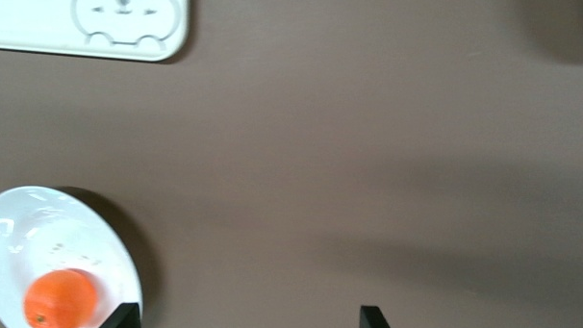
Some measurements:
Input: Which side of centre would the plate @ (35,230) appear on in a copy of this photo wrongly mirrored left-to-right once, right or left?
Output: right
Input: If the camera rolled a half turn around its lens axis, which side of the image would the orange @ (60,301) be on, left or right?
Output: right
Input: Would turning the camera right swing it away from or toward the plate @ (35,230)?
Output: away from
